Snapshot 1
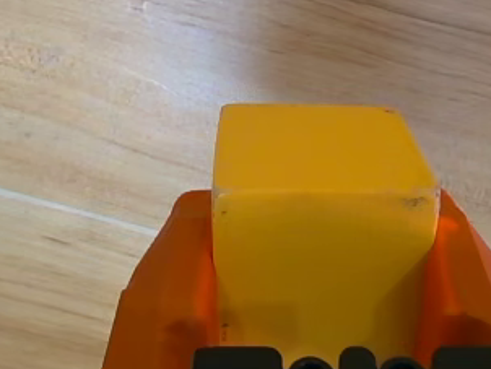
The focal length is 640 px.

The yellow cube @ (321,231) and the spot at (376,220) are 1.0cm apart.
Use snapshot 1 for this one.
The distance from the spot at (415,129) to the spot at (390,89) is 1.6cm.
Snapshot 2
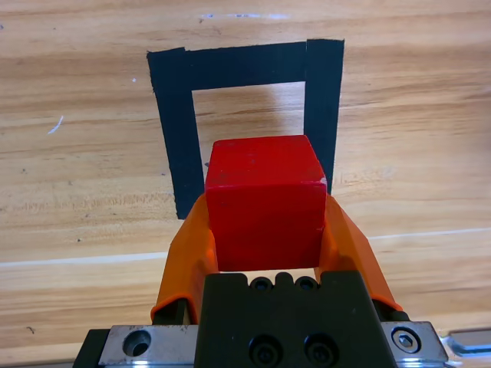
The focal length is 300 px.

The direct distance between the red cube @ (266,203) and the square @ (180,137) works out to 9.0cm.
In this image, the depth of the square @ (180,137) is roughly 17.6cm.
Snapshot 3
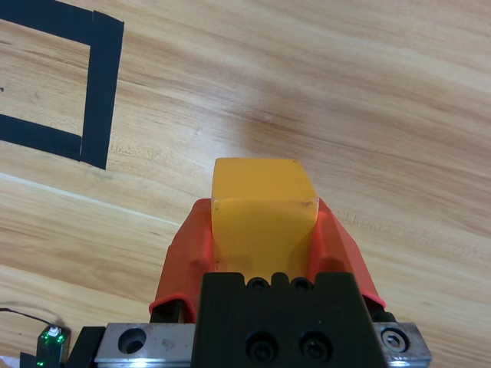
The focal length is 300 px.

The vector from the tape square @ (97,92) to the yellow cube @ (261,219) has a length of 15.9cm.
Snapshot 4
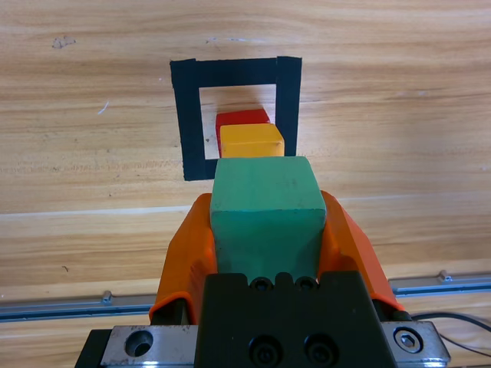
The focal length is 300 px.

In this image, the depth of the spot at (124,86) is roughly 23.7cm.
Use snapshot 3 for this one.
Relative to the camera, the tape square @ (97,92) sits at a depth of 20.4cm.
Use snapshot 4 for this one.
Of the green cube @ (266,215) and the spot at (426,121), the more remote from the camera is the spot at (426,121).
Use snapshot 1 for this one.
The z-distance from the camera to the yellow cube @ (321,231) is 11.5cm.
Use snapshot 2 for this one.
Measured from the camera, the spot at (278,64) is 16.0cm away.
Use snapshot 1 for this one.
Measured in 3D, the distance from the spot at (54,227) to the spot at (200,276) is 13.1cm.
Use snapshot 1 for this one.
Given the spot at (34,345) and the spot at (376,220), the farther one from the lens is the spot at (34,345).
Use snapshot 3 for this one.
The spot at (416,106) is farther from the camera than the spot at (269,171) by 6.3cm.
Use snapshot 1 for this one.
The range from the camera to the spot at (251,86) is 20.2cm.
